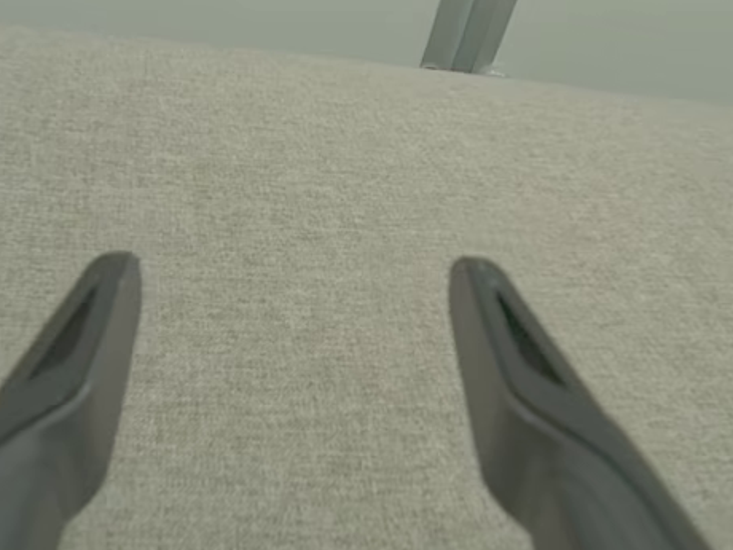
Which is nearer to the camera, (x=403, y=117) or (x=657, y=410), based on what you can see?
(x=657, y=410)

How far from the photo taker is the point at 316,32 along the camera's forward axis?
668 millimetres

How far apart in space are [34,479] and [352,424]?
12.2 cm

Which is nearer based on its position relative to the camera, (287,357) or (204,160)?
(287,357)

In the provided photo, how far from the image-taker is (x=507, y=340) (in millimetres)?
93

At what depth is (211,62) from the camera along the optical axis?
13.24 inches

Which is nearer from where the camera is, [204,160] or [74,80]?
[204,160]

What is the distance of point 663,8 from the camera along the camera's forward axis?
0.738m

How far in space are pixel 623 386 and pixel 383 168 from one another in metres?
0.111

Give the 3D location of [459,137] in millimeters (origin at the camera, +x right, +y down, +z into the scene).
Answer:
(38, -57, 325)

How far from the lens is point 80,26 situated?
61.3 cm

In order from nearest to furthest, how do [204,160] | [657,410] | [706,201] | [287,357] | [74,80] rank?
1. [287,357]
2. [657,410]
3. [204,160]
4. [74,80]
5. [706,201]

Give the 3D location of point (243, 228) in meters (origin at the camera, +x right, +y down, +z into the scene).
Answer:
(-0.037, -0.014, 0.235)

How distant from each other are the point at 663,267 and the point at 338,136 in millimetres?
123

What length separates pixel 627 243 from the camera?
28.4 centimetres

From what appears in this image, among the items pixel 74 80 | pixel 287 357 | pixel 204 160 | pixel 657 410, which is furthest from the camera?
pixel 74 80

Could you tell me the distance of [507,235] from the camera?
0.881ft

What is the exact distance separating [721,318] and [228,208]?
160 mm

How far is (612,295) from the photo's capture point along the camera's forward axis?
257 mm

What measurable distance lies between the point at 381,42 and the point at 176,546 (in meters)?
0.596

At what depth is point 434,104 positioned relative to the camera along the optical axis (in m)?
0.353

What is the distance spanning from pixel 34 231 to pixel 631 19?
26.16 inches

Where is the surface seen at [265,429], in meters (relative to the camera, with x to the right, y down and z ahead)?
(-0.023, 0.036, 0.182)
